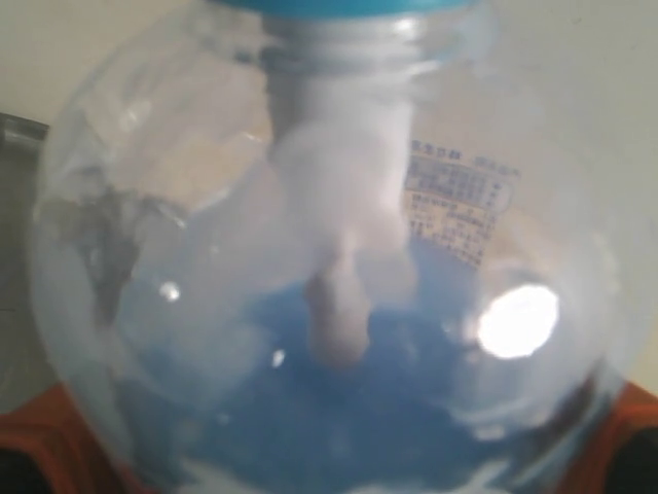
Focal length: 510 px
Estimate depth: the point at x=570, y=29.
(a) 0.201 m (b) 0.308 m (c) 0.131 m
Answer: b
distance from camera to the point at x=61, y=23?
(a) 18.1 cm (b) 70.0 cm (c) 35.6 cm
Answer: c
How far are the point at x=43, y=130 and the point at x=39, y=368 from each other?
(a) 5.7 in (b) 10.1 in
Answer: a
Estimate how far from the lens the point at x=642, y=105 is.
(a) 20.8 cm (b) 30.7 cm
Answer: b
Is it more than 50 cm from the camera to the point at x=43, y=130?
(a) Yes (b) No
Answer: b
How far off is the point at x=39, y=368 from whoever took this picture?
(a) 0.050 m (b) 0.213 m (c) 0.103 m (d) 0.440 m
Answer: b
